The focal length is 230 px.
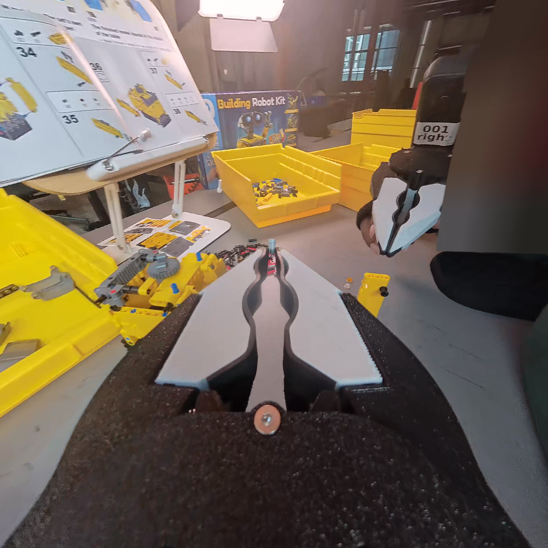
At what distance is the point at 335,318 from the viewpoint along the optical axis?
8.4 centimetres

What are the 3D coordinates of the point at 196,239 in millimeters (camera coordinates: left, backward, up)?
(151, -447, 67)

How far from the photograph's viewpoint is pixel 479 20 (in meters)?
3.940

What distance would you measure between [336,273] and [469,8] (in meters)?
6.442

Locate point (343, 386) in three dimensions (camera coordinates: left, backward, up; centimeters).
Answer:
(-1.9, -6.3, -3.1)

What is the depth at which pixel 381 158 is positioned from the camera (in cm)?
63.8

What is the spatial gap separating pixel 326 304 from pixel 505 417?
24.8cm

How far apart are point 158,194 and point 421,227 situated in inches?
99.46

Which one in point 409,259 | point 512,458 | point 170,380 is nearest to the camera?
point 170,380

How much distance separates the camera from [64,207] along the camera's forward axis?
2.179 meters

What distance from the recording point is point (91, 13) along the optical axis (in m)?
0.287

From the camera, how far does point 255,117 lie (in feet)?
2.084

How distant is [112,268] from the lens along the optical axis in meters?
0.235

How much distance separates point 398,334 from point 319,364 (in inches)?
9.96

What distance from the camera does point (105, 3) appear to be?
30.4 cm

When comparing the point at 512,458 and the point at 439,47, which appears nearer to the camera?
the point at 512,458

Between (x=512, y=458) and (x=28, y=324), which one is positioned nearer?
(x=512, y=458)

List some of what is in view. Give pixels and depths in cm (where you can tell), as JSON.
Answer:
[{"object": "yellow model", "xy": [166, 284], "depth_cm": 20.8}, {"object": "short yellow beam", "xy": [372, 292], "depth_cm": 23.3}, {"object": "small grey pin", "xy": [272, 245]}, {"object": "table", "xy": [430, 341], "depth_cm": 26.9}]
